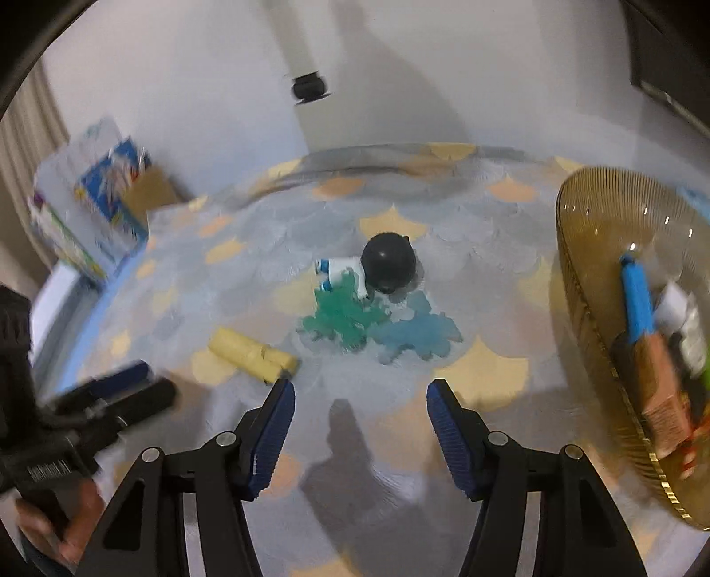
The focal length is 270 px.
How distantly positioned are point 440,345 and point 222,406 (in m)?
0.151

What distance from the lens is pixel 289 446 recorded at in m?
0.142

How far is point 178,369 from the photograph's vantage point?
196 millimetres

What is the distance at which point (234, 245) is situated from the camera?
279 millimetres

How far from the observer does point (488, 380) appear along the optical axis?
5.45 inches

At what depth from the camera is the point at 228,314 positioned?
0.218 m

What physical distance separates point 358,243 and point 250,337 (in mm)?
115

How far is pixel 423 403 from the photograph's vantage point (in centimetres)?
14.2

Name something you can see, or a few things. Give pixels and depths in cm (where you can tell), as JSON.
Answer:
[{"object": "small black fixture", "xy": [309, 89], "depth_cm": 20.5}, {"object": "plain white wall", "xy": [187, 89]}, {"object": "blue stick", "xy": [637, 302]}, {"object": "brown cardboard box", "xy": [153, 195], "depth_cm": 35.9}, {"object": "ribbed amber glass bowl", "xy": [590, 284]}]

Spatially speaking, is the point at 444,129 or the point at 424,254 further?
the point at 444,129

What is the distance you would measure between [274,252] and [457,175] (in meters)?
0.205

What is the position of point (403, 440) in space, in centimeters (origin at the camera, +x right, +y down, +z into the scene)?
(2.3, 6.7, 13.2)

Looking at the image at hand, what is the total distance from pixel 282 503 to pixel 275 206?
0.904 feet

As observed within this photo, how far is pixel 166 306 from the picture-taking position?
0.253 meters

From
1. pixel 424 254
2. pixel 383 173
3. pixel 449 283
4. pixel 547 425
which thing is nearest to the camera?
pixel 547 425

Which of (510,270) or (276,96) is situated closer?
(510,270)

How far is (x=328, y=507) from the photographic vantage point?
11.7 cm

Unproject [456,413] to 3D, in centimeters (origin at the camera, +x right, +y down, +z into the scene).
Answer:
(3.2, 3.3, 8.0)
